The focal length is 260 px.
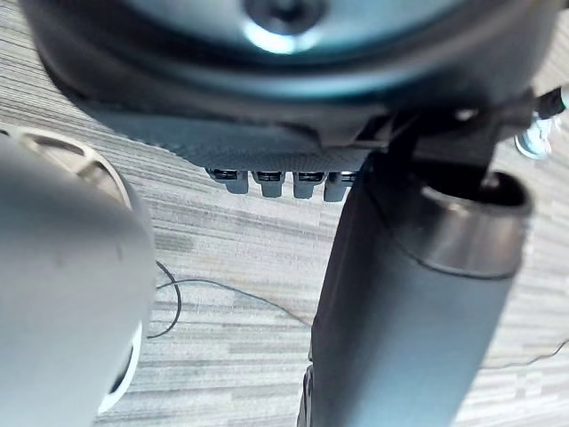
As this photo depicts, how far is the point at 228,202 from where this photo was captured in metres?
0.613

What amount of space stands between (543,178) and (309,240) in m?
1.059

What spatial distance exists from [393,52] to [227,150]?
41mm

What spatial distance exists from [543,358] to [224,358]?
1.268m

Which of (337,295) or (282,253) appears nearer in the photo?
(337,295)

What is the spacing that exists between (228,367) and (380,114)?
0.694m

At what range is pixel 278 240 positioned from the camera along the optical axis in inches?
25.85

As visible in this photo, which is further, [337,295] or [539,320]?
[539,320]

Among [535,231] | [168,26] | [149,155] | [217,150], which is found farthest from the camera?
[535,231]

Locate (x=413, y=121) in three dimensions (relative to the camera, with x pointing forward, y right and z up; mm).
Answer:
(45, 20, 18)

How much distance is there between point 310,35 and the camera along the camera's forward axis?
0.038 m

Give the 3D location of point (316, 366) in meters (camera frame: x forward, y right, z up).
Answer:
(0.060, 0.005, -0.032)

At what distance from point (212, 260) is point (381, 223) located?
0.598m

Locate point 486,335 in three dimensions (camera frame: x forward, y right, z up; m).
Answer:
(0.046, 0.033, -0.019)

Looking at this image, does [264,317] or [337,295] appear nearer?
[337,295]

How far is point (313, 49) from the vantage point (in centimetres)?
3.9

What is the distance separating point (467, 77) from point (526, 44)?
10 mm

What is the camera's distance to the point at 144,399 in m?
0.560

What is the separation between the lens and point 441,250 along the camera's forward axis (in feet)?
0.127

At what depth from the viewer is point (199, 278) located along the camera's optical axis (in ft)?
1.945

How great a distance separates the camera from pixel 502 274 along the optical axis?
0.040 meters

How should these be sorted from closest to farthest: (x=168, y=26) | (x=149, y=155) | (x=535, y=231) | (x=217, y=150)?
(x=168, y=26), (x=217, y=150), (x=149, y=155), (x=535, y=231)

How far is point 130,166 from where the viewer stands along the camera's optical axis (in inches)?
21.12
